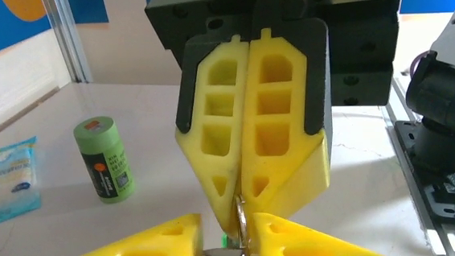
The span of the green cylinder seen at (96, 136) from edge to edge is 4.7 centimeters.
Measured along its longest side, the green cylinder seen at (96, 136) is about 11.6 centimeters.
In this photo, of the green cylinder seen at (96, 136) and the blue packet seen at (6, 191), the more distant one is the blue packet.
